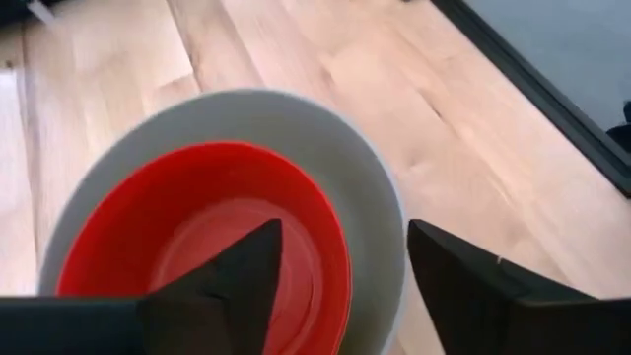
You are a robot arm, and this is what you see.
Input: Is it the case that the spot at pixel (289, 245) is closer to the camera than the spot at pixel (56, 99)?
(A) No
(B) Yes
Output: (B)
Input: How big is the depth gap between the spot at pixel (410, 208) and the red bowl at (202, 248)?
(A) 1.2 inches
(B) 2.4 inches
Output: (A)
Input: Would the spot at pixel (607, 201) be more than 4 inches from the camera in this shot?
(A) Yes
(B) No
Output: (A)
